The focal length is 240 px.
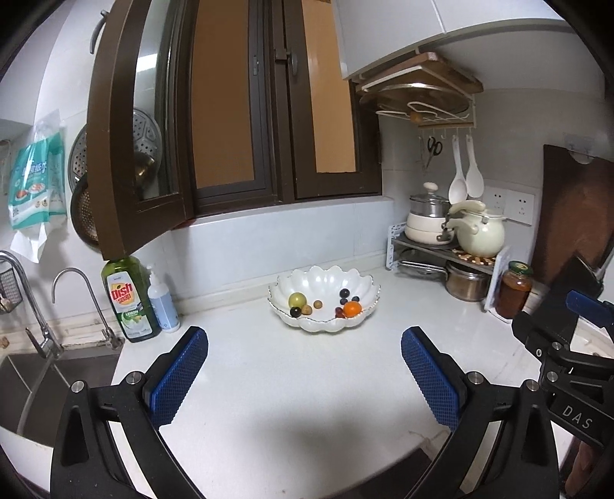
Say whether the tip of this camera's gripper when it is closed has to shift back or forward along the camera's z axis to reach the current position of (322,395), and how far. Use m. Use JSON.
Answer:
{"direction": "forward", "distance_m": 0.228}

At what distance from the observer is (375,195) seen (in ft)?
2.77

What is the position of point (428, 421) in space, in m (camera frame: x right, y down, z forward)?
(0.197, 0.254, 0.271)

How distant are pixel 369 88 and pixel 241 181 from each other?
1.638 feet

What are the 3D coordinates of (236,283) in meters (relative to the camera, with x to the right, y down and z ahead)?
(-0.199, 0.065, 0.671)

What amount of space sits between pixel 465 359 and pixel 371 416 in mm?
244

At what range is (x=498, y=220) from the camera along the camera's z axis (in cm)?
48.0

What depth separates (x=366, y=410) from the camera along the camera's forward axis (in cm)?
31.6

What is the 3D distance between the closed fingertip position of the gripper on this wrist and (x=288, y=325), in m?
0.45

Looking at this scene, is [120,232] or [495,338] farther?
[495,338]

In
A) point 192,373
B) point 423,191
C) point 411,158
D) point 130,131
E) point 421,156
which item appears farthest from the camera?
point 423,191

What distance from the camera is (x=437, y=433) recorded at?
0.799 ft

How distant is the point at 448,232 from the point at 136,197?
2.610ft

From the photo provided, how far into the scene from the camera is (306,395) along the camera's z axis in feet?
1.18

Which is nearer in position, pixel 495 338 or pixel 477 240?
pixel 495 338

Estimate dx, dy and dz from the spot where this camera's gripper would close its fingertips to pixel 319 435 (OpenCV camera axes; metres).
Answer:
(0.022, 0.227, 0.151)

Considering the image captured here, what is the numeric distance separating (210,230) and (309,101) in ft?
1.68

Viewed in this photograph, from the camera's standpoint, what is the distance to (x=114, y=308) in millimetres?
435

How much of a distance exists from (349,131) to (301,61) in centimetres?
30.8

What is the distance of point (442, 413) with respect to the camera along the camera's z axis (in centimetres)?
6.3

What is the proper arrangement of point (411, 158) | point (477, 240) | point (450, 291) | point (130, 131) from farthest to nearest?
point (411, 158) → point (450, 291) → point (477, 240) → point (130, 131)

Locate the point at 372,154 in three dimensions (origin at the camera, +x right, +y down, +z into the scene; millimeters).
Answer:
(253, -395, 785)

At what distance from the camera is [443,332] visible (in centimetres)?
47.1

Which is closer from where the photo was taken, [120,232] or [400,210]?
[120,232]

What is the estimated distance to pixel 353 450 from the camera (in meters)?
0.25

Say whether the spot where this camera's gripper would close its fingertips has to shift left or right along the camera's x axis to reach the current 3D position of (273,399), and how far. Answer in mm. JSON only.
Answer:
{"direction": "left", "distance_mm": 54}

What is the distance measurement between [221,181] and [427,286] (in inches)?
29.41
